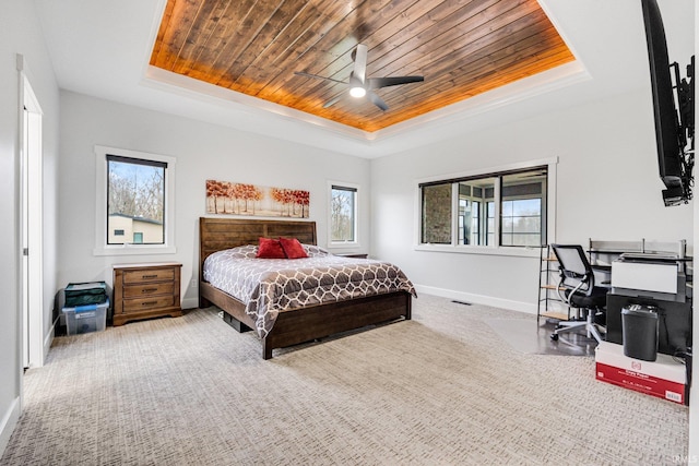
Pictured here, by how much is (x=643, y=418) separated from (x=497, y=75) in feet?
11.6

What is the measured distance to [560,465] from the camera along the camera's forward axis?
4.96 ft

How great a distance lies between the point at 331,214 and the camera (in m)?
6.17

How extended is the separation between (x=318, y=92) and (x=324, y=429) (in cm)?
390

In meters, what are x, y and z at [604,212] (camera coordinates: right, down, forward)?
(3.01, -0.25, 3.73)

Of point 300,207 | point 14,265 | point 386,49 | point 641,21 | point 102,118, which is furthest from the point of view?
point 300,207

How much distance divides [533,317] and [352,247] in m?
3.43

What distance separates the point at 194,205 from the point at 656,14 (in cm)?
491

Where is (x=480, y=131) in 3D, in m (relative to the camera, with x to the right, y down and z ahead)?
(2.01, -1.57, 4.87)

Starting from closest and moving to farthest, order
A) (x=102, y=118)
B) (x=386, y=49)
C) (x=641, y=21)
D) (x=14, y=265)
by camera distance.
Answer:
1. (x=14, y=265)
2. (x=641, y=21)
3. (x=386, y=49)
4. (x=102, y=118)

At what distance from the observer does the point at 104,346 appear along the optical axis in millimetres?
3023

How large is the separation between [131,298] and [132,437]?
2501mm

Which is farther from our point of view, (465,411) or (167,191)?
(167,191)

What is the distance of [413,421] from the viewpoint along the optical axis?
6.12 ft

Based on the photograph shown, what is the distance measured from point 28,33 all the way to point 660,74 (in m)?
3.84

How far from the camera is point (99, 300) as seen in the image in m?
3.49

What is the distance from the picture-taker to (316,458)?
5.13 ft

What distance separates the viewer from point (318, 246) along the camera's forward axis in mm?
5902

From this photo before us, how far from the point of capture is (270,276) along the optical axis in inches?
115

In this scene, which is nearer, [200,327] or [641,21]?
[641,21]

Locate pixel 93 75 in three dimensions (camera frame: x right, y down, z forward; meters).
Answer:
(-2.73, -1.68, 3.37)

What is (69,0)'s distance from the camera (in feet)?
7.56

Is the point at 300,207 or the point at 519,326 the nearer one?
the point at 519,326
